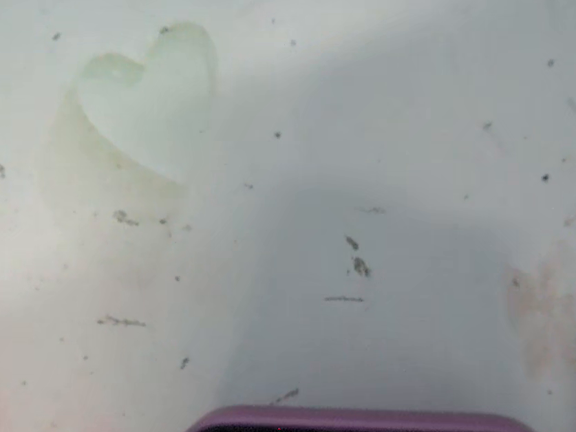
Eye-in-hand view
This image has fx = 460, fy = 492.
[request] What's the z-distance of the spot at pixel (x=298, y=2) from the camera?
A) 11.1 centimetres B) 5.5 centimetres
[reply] A)
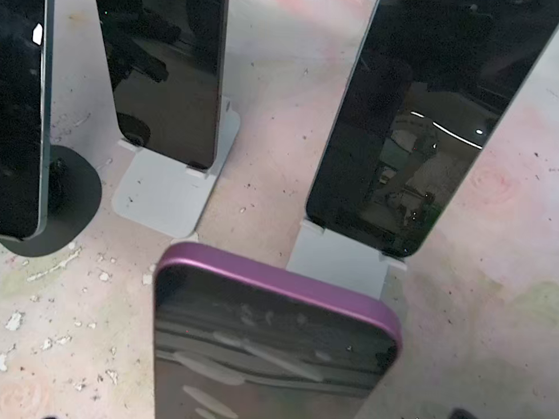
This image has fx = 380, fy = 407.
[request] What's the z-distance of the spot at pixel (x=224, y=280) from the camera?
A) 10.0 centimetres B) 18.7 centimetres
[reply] A)
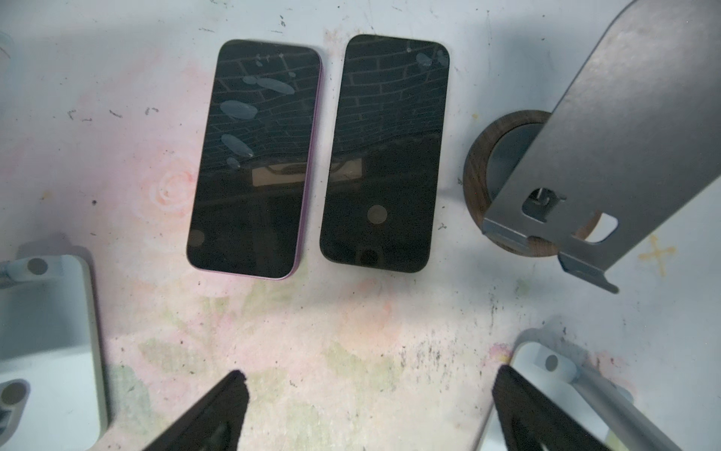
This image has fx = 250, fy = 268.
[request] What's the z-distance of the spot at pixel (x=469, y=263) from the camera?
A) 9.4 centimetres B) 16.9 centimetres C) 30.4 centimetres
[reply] B)
